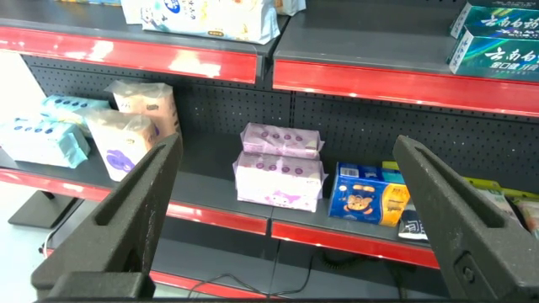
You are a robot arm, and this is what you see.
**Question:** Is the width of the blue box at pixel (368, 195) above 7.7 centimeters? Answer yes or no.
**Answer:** Yes.

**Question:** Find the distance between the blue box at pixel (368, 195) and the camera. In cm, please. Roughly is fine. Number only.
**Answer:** 61

